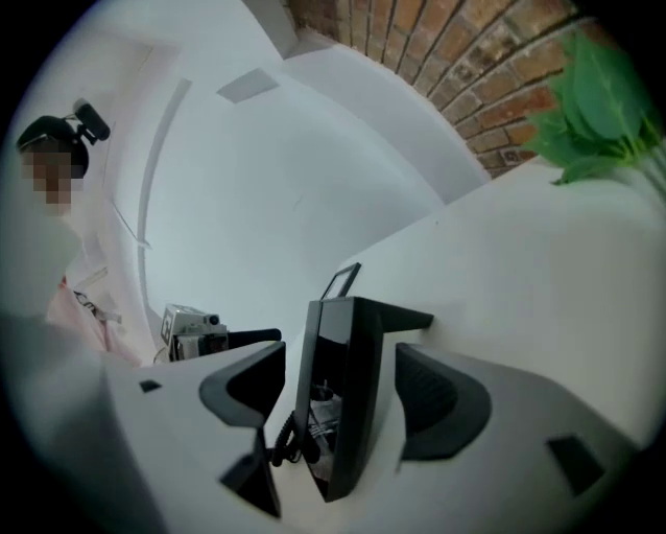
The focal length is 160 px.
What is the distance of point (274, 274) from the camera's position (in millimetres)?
805

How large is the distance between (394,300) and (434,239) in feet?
0.41

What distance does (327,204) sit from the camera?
641 millimetres

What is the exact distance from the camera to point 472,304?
12.5 cm

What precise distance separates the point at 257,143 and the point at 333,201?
43.9cm

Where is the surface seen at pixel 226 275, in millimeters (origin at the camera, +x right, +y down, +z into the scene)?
(-646, 53, 847)

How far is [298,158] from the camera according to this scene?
570 mm

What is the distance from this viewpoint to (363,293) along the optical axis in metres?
0.34

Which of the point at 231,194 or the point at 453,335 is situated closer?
the point at 453,335

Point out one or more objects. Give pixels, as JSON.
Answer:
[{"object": "telephone", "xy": [349, 388]}]

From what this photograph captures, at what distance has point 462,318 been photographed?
0.13m

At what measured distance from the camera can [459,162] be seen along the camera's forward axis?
0.38 m

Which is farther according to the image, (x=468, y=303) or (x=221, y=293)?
(x=221, y=293)

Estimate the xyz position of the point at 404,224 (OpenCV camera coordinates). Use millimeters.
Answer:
(310, -186, 631)

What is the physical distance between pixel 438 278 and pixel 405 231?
0.18 metres

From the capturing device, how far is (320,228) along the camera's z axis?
2.245 ft

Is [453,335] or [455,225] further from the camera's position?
[455,225]

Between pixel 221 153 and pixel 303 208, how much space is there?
0.51 meters
